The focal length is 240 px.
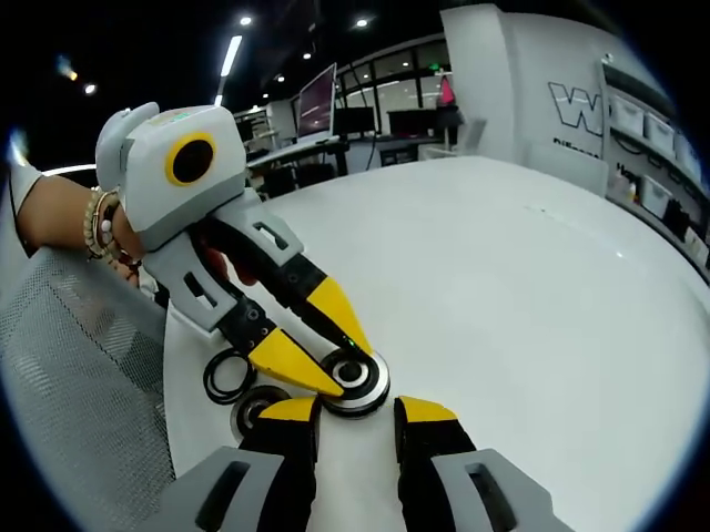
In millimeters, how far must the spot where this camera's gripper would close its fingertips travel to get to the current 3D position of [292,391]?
47

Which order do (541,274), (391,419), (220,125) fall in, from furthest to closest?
1. (541,274)
2. (391,419)
3. (220,125)

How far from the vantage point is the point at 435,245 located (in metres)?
0.254

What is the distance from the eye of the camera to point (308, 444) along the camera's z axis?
0.066 meters

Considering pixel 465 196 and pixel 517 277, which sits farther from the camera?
pixel 465 196

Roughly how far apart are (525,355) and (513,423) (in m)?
0.054

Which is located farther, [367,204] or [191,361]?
[367,204]

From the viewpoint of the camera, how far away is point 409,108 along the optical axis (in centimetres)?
284.9

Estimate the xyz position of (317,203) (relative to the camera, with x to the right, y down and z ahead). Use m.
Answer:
(-0.077, -0.152, 0.429)

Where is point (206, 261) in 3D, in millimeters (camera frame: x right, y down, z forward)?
(-83, -12, 110)

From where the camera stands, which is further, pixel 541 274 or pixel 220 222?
pixel 541 274

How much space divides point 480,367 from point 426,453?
0.294 feet

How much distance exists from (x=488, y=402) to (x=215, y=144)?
20.2 centimetres

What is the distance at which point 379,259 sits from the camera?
24.2 centimetres

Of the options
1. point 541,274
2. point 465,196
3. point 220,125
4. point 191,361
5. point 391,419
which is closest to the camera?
point 220,125

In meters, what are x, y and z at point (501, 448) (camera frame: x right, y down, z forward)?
(0.078, 0.090, 0.085)

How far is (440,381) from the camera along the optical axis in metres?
0.128

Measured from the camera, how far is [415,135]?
6.731 feet

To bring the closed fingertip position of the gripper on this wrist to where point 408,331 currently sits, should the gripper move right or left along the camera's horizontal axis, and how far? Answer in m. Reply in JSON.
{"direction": "right", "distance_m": 0.033}

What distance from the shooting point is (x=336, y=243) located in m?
0.283

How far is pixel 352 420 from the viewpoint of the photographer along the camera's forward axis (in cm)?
11.6

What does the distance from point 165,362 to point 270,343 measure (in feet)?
0.513

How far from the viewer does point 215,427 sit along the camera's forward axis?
0.111 m

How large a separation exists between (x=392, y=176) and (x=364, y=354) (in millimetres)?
532

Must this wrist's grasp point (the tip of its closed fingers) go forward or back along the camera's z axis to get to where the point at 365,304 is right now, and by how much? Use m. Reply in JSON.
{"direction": "forward", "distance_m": 0.067}

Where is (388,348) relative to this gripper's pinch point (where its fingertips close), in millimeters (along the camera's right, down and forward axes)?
(17, -17, 29)

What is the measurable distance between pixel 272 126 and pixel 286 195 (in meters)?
5.060
